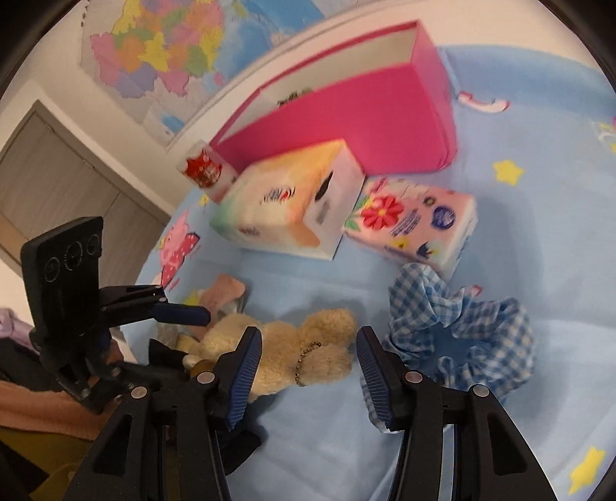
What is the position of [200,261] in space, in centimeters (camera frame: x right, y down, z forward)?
(-15.6, -1.3, 31.3)

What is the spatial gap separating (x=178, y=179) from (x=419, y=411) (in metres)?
1.188

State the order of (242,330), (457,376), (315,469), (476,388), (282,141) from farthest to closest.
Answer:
(282,141) → (242,330) → (315,469) → (457,376) → (476,388)

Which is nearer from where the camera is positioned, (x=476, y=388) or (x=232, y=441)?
(x=476, y=388)

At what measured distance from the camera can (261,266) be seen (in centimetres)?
22.5

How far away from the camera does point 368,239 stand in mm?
138

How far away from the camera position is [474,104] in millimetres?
163

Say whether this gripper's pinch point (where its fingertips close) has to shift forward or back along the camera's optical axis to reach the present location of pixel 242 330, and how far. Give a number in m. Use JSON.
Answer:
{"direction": "forward", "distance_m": 0.027}

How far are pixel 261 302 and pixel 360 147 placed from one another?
15.5 cm

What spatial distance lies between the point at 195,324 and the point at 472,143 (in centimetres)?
29.1

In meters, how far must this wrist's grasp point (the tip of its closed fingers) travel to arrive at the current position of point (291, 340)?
0.014

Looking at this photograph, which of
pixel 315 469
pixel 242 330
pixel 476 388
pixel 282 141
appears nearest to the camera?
pixel 476 388

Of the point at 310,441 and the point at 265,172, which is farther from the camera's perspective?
the point at 265,172

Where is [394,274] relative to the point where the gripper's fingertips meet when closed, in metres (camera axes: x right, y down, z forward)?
(0.052, -0.034, 0.015)

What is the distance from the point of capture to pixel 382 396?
7.3 cm

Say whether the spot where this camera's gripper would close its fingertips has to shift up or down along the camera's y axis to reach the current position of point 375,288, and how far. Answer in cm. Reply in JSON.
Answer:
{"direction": "up", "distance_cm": 2.5}

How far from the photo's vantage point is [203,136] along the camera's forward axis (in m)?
0.563

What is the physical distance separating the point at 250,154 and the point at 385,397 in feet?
0.819

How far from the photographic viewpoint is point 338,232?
0.178 metres

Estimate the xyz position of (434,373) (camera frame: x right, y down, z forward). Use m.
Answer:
(0.059, 0.048, 0.093)

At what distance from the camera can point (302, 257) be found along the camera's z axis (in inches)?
7.82

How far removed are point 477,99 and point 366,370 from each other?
0.990 feet

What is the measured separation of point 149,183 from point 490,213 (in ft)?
5.218

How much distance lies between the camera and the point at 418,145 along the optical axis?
144 mm

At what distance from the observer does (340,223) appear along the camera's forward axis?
0.585 feet

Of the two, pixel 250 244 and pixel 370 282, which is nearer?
pixel 370 282

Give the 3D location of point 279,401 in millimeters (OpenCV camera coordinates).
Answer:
(-20, 88, 143)
